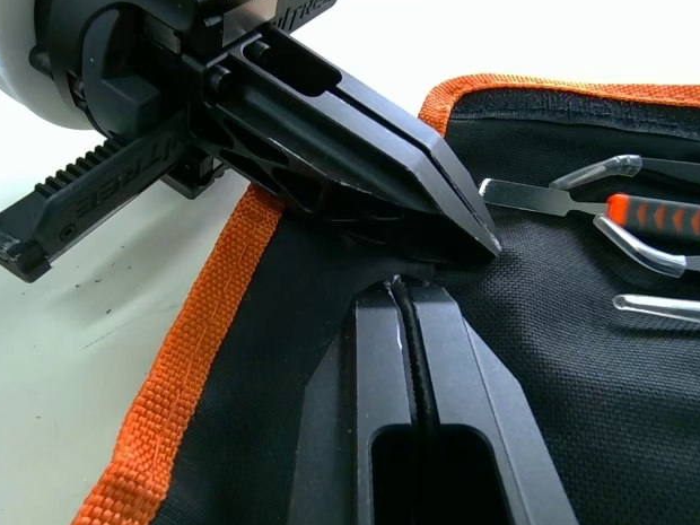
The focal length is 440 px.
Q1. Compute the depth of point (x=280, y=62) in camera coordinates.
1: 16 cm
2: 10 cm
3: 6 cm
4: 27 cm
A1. 2

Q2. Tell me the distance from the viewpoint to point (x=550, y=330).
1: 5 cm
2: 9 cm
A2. 2

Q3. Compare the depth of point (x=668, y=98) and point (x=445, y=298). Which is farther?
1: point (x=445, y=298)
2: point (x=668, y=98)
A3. 2

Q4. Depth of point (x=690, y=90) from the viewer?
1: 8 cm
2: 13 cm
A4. 2

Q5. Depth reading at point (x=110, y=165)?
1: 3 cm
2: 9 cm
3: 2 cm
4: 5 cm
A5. 2

